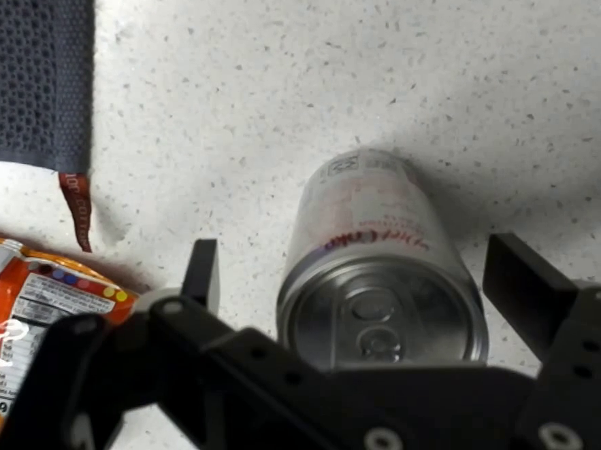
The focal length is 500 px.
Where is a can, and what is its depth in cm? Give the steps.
Position in the image: (374, 253)
Opposite edges: (286, 261), (458, 253)
Apparent span = sqrt((458 - 286)^2 + (261 - 253)^2) = 172 px
True span: about 4.6 cm
Distance from the camera = focal length * true span / apparent span = 500 * 4.6 / 172 = 13.4 cm
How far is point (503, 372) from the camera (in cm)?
9.6
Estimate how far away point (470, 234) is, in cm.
21.6
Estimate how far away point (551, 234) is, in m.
0.211
